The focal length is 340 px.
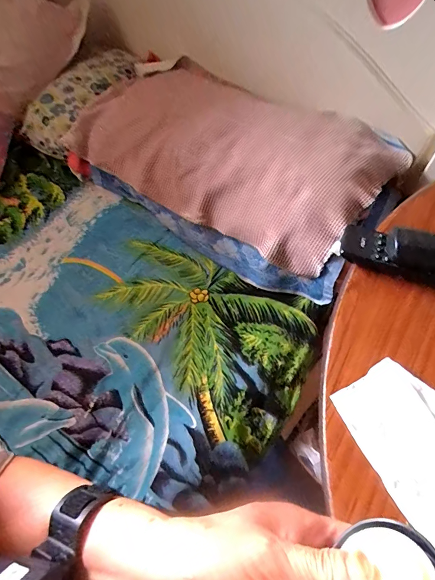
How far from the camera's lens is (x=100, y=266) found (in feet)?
2.387

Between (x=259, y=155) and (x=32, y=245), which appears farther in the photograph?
(x=32, y=245)

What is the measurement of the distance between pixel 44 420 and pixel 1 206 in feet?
1.662

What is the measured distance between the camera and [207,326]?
2.184 ft

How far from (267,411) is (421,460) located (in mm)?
318

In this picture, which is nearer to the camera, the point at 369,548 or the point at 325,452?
the point at 369,548

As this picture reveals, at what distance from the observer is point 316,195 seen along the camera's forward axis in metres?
0.623

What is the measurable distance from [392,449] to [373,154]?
0.542 meters

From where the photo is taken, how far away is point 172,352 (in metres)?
0.645

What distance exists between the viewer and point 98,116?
0.713 metres

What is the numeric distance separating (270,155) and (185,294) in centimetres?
32.5

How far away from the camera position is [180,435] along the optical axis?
0.576 metres

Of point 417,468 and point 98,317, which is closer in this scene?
point 417,468

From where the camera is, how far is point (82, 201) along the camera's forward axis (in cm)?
79.0

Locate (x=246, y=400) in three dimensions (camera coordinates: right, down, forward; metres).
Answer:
(0.052, 0.195, 0.595)

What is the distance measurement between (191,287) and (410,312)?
0.438 m

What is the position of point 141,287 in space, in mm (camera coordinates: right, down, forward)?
(-161, -4, 713)

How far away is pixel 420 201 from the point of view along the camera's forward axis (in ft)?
1.457

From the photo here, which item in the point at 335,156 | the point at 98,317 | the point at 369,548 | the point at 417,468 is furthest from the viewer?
the point at 98,317

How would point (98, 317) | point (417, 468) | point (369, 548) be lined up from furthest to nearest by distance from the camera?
point (98, 317), point (417, 468), point (369, 548)

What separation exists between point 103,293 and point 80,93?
42.8 centimetres

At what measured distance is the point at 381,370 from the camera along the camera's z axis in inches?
12.99

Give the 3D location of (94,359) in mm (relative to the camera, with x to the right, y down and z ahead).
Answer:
(-238, 134, 652)
